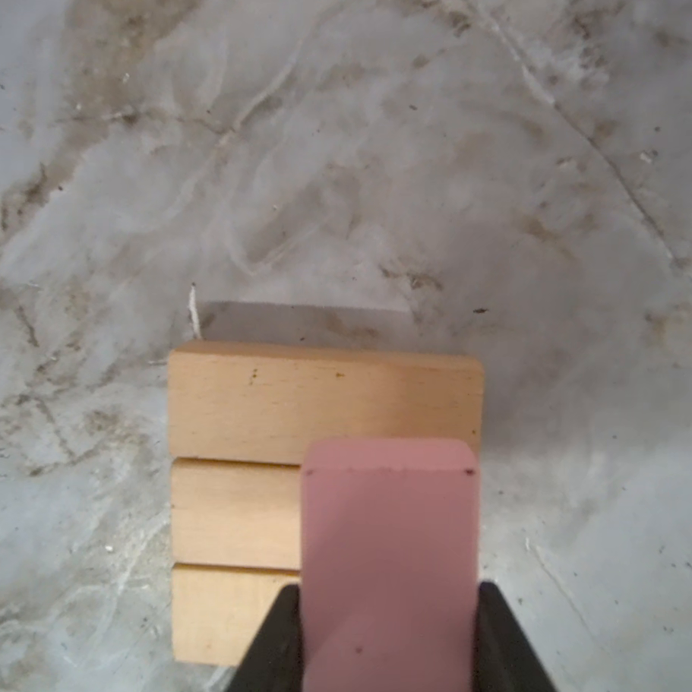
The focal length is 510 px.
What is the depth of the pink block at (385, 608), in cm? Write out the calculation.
Physical size ≈ 2.9 cm
Opposite edges: (300, 608), (474, 610)
Size in the image = √((474 − 300)² + (610 − 608)²) = 174 px
Distance from the camera = focal length × physical size / size in the image = 510 × 2.9 / 174 = 8.5 cm
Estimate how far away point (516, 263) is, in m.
0.13
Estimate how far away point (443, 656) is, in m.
0.09
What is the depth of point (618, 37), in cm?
12.1
